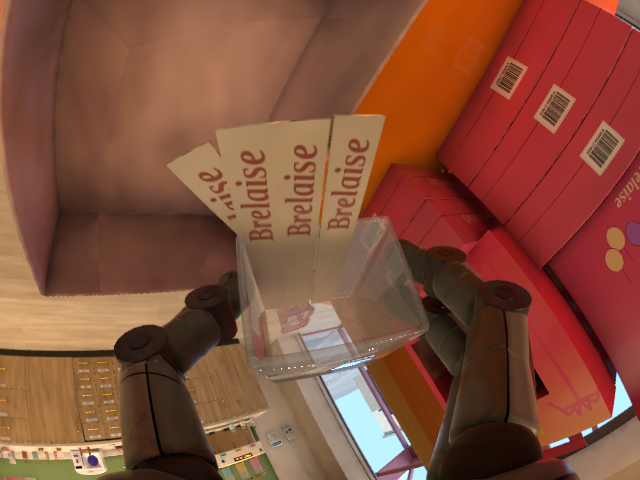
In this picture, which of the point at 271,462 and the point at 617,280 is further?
the point at 271,462

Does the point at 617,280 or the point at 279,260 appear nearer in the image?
the point at 279,260

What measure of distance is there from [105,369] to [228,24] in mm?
2832

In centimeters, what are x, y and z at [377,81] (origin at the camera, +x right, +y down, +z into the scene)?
(4.3, -11.8, 18.4)

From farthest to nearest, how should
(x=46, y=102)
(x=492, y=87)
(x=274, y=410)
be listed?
(x=274, y=410) → (x=492, y=87) → (x=46, y=102)

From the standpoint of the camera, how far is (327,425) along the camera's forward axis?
9.635 ft

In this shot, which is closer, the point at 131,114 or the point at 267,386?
the point at 131,114

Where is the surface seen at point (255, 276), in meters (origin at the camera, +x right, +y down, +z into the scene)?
(-0.030, 0.017, 0.128)

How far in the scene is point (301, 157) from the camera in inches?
2.91

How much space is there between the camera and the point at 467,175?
0.255 metres

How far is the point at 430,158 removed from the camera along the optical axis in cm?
28.8

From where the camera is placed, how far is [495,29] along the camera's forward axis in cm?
17.5

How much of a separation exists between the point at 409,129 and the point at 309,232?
7.38 inches

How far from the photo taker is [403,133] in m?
0.240

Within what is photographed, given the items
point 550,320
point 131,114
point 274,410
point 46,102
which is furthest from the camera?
point 274,410

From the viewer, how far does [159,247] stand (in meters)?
0.164

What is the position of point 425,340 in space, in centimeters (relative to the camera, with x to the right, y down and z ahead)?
(4.5, 4.3, 10.9)

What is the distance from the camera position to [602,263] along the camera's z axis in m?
0.153

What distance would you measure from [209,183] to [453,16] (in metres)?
0.225

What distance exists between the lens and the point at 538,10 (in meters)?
0.142

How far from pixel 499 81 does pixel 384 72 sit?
0.131 m

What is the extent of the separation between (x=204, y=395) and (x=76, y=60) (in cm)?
284.2

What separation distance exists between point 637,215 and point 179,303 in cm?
237.9
